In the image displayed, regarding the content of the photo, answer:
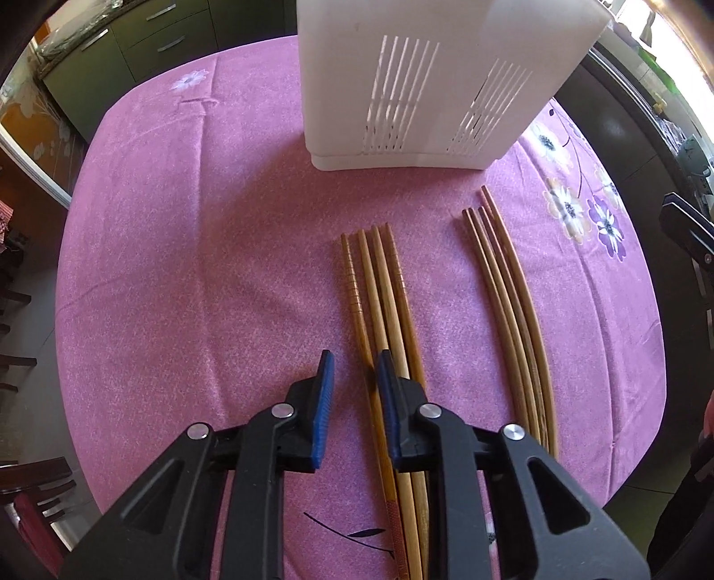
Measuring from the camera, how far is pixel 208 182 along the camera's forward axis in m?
0.151

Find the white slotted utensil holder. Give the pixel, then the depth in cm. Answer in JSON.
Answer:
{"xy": [429, 84], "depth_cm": 9.5}

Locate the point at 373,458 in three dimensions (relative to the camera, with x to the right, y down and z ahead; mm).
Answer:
(10, 85, 122)

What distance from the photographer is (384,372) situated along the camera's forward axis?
10.6 centimetres

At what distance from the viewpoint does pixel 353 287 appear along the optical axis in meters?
0.142

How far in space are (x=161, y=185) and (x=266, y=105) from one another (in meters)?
0.101

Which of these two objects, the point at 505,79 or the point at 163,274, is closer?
the point at 505,79

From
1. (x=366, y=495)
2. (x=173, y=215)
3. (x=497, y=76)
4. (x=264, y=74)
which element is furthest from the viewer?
(x=264, y=74)

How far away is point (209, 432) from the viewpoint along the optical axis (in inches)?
2.48

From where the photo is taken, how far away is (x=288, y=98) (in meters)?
0.176

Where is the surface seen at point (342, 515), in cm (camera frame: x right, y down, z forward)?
(-0.7, 12.0, 11.2)

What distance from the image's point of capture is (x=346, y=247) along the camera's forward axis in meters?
0.147

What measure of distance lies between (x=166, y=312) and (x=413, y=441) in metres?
0.141

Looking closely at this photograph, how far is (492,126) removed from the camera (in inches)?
4.88

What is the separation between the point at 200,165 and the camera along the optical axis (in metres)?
0.154

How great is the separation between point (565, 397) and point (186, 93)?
0.409 metres

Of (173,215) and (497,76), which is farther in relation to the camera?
(173,215)

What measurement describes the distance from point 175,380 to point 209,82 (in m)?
0.262
